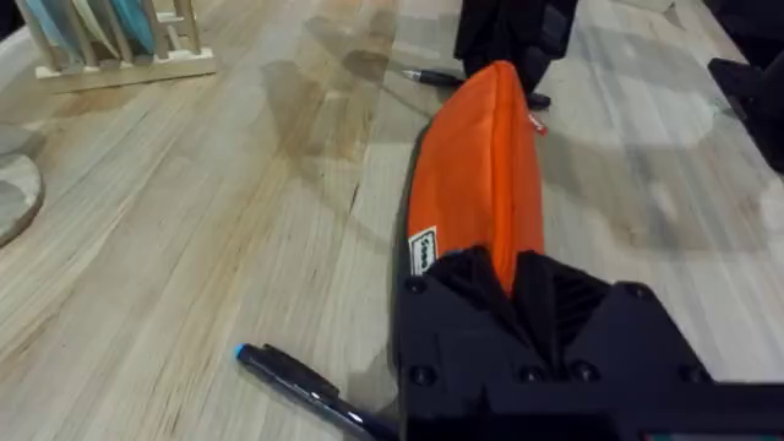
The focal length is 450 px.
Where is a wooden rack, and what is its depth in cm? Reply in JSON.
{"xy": [184, 59], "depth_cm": 36.5}
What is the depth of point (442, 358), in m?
0.108
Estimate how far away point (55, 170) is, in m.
0.295
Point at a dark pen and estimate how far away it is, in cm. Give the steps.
Position in the image: (278, 369)
Endpoints: (309, 406), (325, 380)
Apparent size = √((325 − 309)² + (406 − 380)²) = 31 px
Physical size ≈ 1.5 cm
Distance = focal length × physical size / apparent size = 450 × 1.5 / 31 = 21.8 cm
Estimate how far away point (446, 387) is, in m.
0.100
